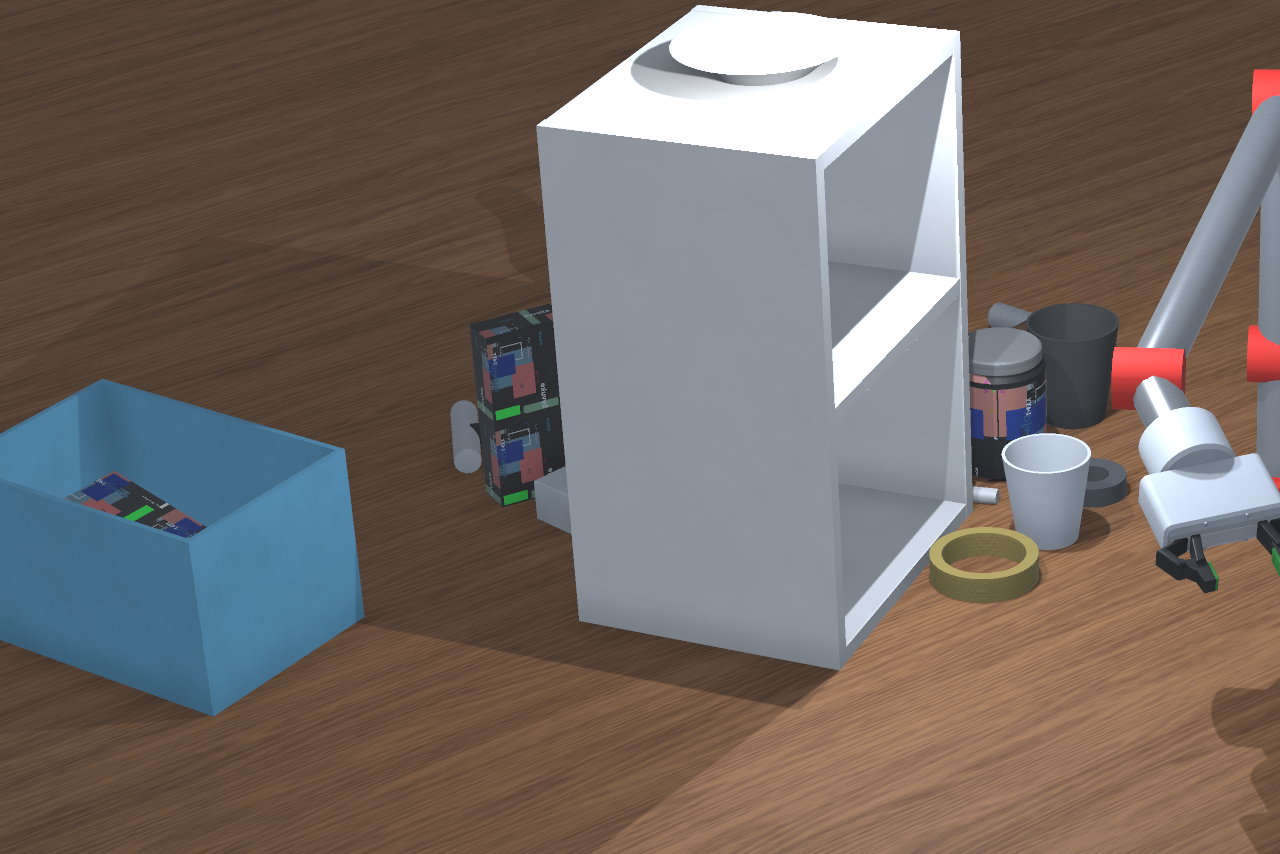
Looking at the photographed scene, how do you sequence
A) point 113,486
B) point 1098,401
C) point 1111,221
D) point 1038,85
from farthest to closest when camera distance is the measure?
point 1038,85, point 1111,221, point 1098,401, point 113,486

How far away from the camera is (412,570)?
10.251ft

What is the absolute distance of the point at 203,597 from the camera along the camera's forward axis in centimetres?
286.7

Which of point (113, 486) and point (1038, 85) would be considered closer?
point (113, 486)

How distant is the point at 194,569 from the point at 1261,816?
906 millimetres

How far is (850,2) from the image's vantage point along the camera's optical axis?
445.6 centimetres

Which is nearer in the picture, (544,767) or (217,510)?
(544,767)

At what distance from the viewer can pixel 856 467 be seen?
3.17 m

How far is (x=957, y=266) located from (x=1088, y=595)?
317 millimetres

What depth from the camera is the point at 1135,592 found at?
299.6 centimetres

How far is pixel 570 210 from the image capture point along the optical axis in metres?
2.83

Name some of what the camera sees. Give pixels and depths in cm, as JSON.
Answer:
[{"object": "jar", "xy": [1004, 395], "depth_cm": 315.7}, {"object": "cup", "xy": [1047, 487], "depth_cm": 303.8}]

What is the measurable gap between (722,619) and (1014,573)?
0.877 feet

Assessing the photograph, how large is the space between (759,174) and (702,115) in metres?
0.10

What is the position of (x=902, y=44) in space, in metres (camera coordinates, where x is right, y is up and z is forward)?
(0.228, 0.332, 2.926)

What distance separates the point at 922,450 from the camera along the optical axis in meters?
3.13

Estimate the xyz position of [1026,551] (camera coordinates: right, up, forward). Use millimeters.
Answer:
(347, -112, 3028)

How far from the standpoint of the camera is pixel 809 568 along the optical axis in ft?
9.44
